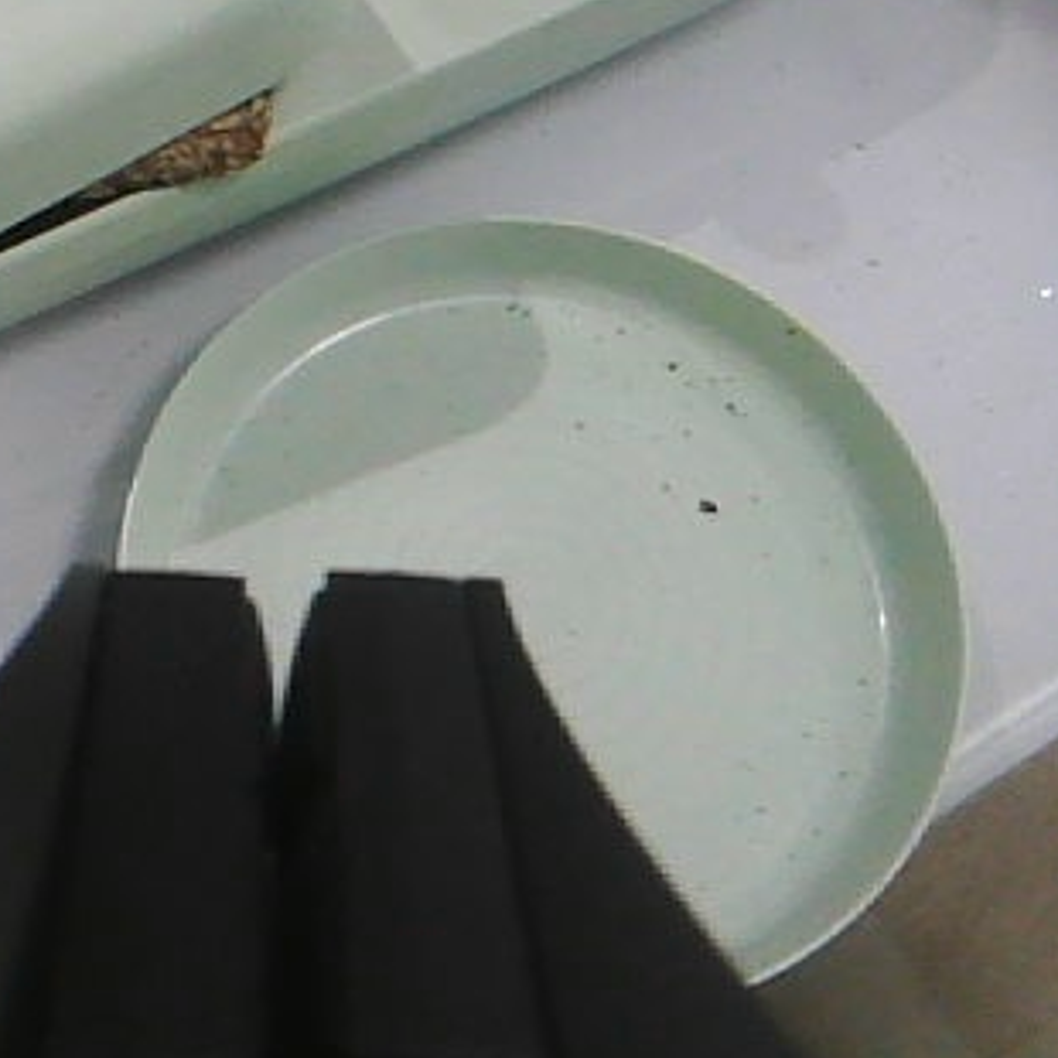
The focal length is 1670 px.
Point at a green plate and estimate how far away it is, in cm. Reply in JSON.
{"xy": [551, 407], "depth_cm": 40.6}
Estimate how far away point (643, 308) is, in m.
0.416
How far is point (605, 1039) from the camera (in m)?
0.072
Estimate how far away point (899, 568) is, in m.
0.381
